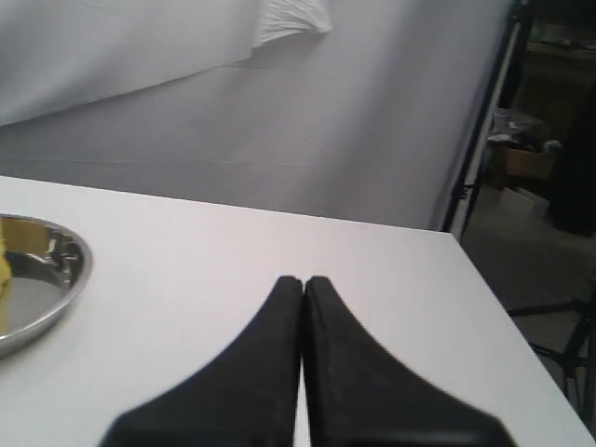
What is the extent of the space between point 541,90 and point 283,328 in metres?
3.52

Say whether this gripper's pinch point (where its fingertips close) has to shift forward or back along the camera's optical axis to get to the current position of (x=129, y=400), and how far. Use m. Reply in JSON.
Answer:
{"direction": "forward", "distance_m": 0.237}

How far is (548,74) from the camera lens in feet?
9.95

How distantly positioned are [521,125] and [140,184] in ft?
9.88

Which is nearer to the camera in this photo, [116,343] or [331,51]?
[116,343]

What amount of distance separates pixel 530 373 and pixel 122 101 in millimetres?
1004

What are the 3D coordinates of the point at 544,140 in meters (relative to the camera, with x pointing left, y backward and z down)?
(-1.746, -3.269, -0.460)

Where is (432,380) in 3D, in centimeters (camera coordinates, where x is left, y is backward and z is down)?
(-12.7, -43.3, 16.4)

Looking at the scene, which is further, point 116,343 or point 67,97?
point 67,97

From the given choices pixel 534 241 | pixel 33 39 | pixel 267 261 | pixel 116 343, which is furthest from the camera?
pixel 534 241

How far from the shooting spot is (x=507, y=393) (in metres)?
0.43

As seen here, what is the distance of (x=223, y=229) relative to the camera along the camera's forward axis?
2.105ft

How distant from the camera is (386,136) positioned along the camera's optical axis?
45.37 inches

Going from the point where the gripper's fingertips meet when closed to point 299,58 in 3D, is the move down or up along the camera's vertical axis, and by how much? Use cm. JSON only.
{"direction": "up", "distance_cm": 38.0}

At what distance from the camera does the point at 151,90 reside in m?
1.10

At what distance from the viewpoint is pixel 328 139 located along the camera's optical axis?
1.17 metres

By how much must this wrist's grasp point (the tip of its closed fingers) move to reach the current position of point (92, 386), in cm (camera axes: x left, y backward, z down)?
(16.1, -24.2, 10.8)

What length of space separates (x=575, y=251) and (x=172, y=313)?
2.70 meters

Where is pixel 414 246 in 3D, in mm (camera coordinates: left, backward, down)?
(-178, -695, 62)

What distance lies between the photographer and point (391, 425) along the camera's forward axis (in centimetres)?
5.4

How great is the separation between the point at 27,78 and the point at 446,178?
1019 mm

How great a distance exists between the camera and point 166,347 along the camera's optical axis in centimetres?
41.4

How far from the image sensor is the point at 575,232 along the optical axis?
9.628ft

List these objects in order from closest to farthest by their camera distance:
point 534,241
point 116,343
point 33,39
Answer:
1. point 116,343
2. point 33,39
3. point 534,241

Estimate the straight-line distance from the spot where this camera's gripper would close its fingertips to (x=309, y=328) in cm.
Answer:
2.7

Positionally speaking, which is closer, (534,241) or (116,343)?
(116,343)

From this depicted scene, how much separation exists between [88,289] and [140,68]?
28.59 inches
